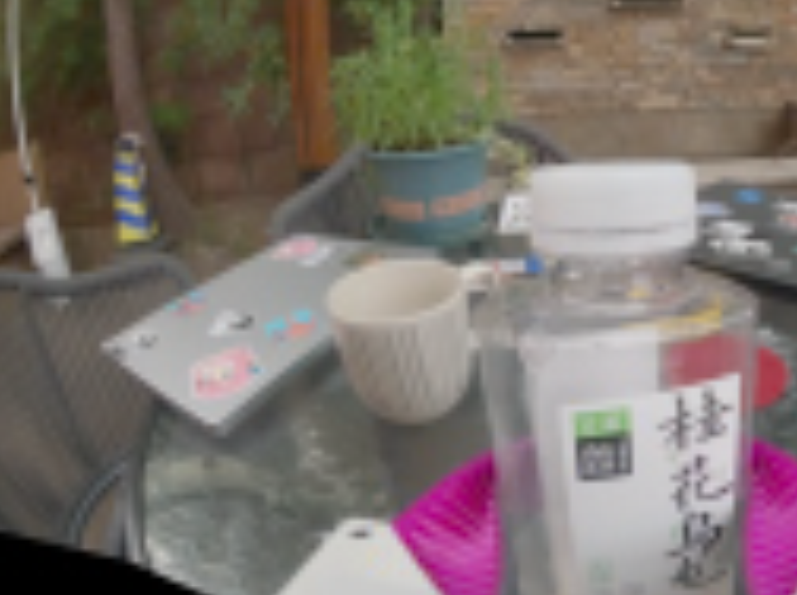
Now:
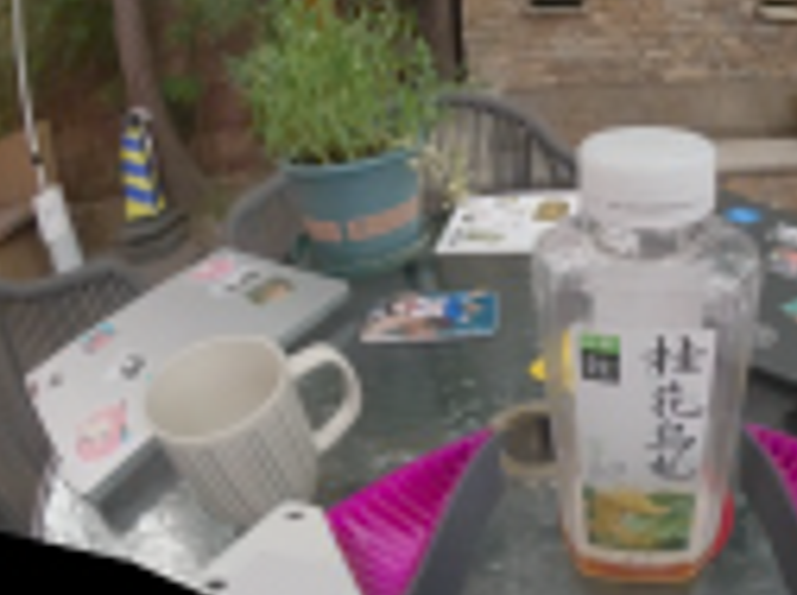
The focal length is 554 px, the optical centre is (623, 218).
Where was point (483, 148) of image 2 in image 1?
hidden
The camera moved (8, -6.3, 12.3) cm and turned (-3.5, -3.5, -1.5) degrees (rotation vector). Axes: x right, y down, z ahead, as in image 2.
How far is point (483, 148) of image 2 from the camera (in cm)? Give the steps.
In image 1: hidden, so can't triangulate
Estimated depth ~ 111.2 cm
